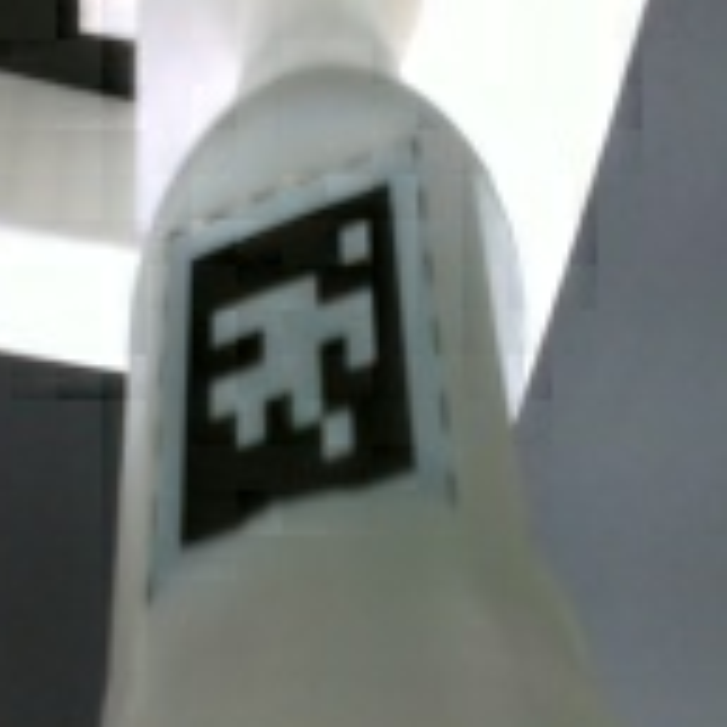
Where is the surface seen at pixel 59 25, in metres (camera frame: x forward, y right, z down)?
(0.194, -0.067, -0.042)

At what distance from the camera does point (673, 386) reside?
260mm

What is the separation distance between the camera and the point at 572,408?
25.9 cm

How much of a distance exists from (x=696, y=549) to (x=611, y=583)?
26 millimetres

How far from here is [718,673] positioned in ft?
1.04

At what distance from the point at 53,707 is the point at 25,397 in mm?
81

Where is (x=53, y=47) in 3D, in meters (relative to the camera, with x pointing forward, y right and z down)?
(0.196, -0.069, -0.040)

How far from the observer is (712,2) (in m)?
0.21

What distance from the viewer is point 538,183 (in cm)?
18.7

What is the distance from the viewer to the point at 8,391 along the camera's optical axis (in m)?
0.23

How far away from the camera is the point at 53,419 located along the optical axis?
24.0 cm

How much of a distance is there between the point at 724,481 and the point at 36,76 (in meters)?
0.21

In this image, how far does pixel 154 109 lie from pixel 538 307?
0.290 ft

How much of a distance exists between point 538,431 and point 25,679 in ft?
0.55

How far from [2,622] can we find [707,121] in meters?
0.21

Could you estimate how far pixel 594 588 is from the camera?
293 mm

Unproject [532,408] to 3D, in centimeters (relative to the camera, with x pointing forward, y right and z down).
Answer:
(25.8, 4.8, 0.7)

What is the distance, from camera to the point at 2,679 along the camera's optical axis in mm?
281
